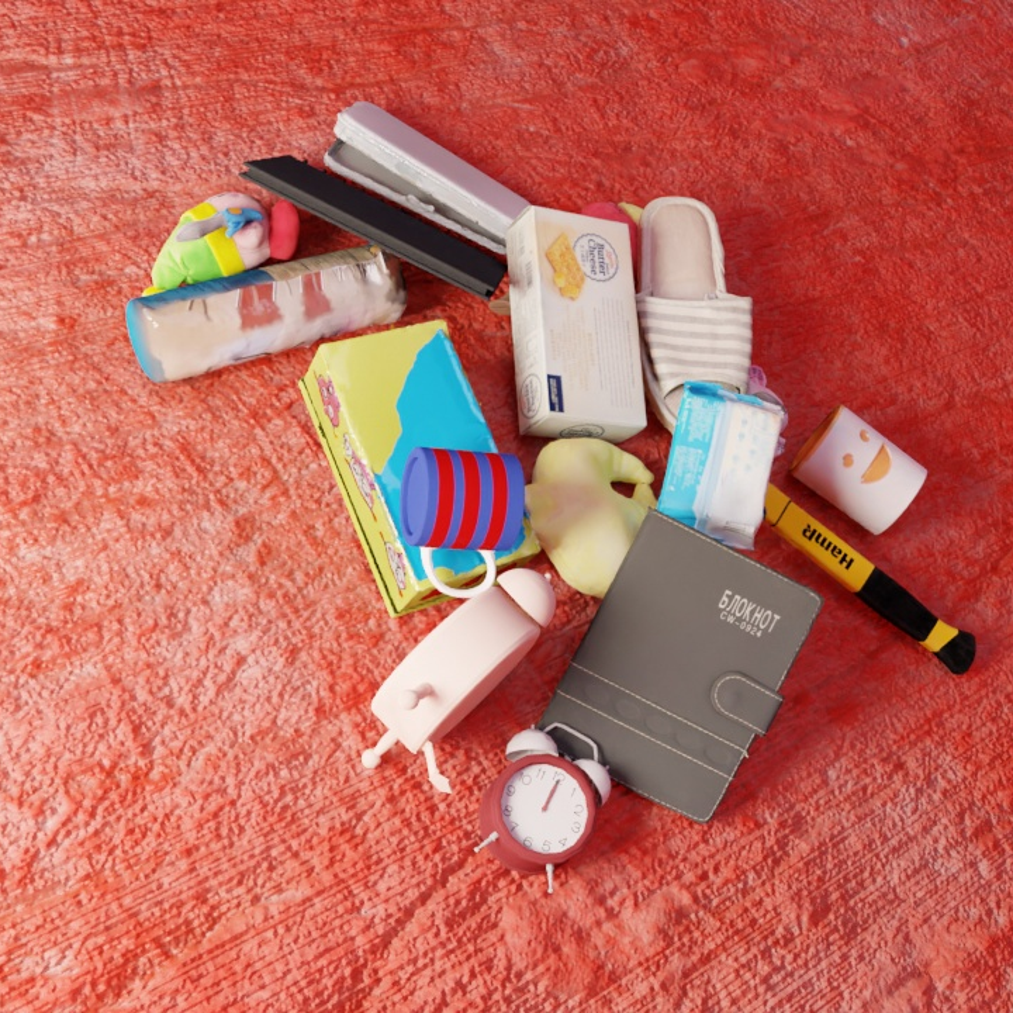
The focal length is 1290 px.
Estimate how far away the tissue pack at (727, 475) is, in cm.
111.5
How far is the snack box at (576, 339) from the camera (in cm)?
118.7
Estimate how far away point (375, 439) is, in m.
1.016
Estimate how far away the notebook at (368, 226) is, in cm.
116.4
